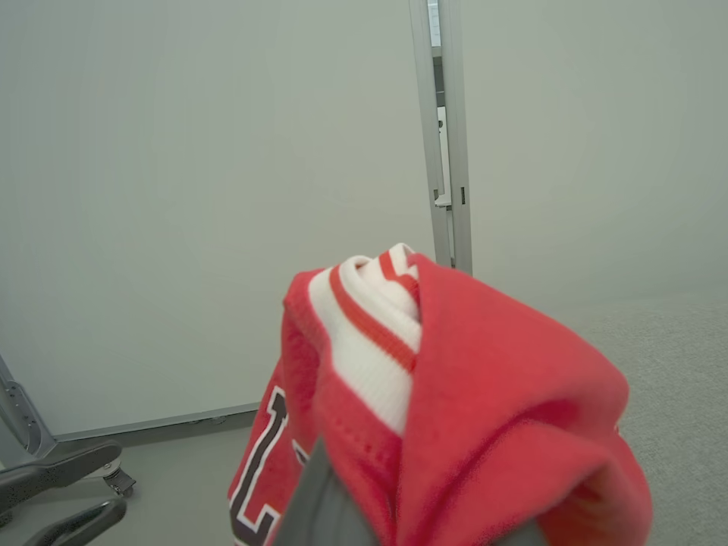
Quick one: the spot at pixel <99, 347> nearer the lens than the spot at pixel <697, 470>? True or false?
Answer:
False
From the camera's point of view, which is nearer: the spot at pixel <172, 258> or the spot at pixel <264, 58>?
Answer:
The spot at pixel <264, 58>
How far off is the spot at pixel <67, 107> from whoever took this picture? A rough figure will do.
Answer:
0.66 meters
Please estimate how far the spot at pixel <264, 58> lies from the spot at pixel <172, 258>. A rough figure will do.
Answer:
0.41 meters
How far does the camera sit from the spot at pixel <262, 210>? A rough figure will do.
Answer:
0.73 meters
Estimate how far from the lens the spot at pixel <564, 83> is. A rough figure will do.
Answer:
0.66 meters
